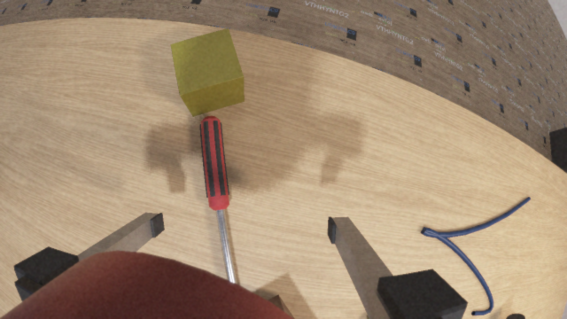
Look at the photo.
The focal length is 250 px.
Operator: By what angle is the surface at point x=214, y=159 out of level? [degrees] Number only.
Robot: 9
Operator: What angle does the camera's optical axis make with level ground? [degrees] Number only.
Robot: 78
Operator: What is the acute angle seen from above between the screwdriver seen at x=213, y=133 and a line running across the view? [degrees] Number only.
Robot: 81
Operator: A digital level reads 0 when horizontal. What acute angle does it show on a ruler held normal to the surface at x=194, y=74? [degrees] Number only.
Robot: 90
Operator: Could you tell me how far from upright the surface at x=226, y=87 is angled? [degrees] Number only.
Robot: 0
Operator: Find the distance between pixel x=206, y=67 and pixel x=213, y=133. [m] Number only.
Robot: 0.048
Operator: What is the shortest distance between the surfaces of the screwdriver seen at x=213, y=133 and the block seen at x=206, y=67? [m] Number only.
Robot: 0.007
